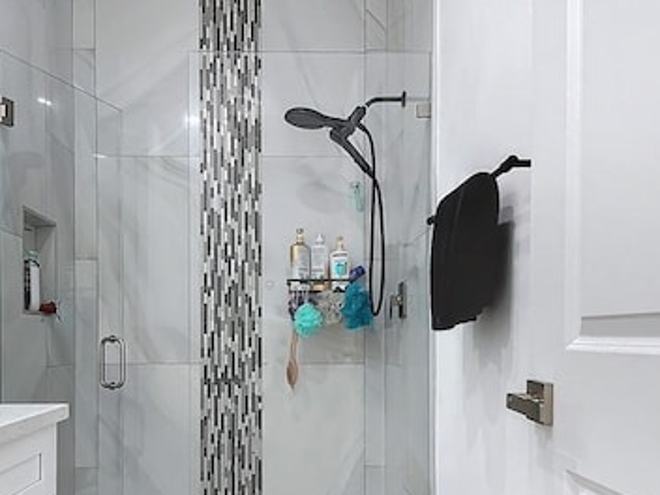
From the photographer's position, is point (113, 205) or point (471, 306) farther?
point (113, 205)

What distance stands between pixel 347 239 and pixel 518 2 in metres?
1.70

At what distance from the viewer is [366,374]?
10.8ft

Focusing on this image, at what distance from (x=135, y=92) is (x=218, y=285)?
93 centimetres

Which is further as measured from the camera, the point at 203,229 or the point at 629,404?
the point at 203,229

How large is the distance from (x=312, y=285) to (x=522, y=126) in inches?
65.5

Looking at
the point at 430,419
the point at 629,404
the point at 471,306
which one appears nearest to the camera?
the point at 629,404

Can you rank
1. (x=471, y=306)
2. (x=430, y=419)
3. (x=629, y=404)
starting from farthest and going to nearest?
(x=430, y=419)
(x=471, y=306)
(x=629, y=404)

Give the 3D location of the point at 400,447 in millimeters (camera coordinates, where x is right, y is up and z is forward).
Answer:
(278, -793, 2911)

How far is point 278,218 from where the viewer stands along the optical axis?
3306 millimetres

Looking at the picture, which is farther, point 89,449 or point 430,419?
point 89,449

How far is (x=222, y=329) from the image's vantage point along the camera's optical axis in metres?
3.24

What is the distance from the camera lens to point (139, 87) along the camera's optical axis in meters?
3.33

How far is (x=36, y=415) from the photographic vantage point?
1.34 m

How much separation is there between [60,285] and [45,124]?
0.62 metres

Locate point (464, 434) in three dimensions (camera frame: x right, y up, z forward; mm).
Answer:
(374, -523, 2068)

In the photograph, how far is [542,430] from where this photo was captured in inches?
55.4

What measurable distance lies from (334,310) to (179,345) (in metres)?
0.70

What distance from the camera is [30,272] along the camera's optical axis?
267 centimetres

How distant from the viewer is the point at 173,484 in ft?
10.4

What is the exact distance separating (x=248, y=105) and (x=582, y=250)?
8.40ft

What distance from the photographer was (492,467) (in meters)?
1.80

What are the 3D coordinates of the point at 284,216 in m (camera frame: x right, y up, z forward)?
(-0.21, 0.13, 3.31)
